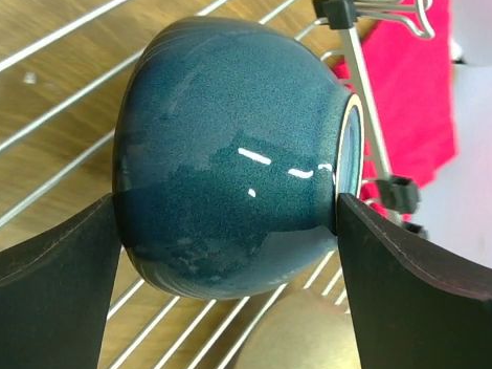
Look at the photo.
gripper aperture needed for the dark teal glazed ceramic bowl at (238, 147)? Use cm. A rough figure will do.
9cm
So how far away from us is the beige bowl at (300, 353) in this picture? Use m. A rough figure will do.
0.25m
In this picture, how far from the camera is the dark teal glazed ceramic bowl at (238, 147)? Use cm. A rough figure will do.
13cm
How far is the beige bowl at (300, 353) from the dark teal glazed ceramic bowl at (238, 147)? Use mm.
181mm
